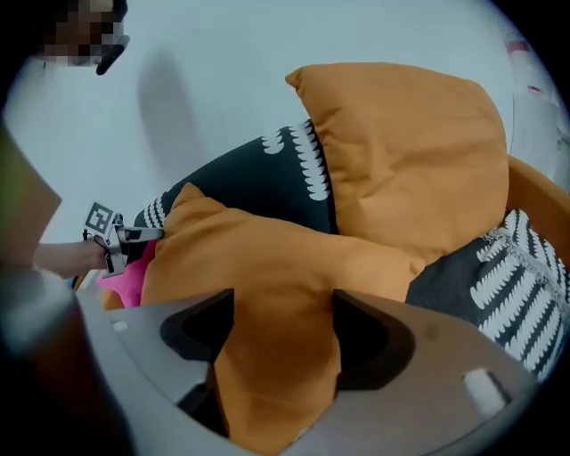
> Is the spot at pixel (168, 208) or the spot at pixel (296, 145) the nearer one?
the spot at pixel (296, 145)
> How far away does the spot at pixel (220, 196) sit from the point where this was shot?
13 inches
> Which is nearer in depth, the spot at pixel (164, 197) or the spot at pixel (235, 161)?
the spot at pixel (235, 161)
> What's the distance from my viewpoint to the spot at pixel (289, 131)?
10 inches
